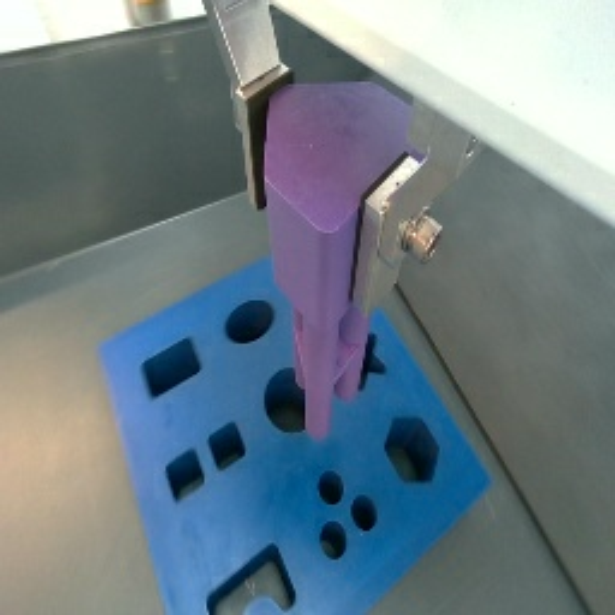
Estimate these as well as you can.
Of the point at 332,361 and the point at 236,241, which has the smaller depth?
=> The point at 332,361.
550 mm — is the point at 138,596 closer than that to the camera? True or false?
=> true
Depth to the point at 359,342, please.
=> Roughly 193 mm.
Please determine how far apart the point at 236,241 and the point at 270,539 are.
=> My estimate is 259 mm.
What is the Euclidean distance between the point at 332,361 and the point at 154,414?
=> Around 176 mm.
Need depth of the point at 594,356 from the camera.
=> Roughly 299 mm.
